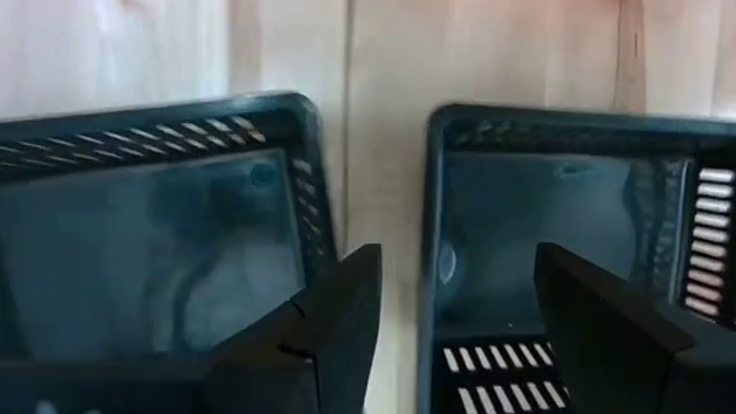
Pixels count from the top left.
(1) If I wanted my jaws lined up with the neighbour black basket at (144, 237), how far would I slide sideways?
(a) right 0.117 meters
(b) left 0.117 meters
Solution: b
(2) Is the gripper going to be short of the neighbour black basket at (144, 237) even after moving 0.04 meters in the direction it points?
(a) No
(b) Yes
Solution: b
